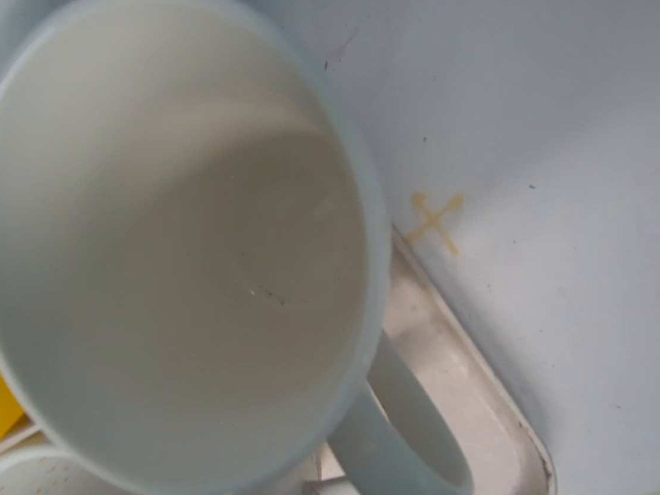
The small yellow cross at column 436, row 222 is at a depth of 159 millimeters.
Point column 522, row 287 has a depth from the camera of 155 millimeters.
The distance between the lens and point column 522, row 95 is 154 millimeters.
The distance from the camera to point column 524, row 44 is 154 millimeters.
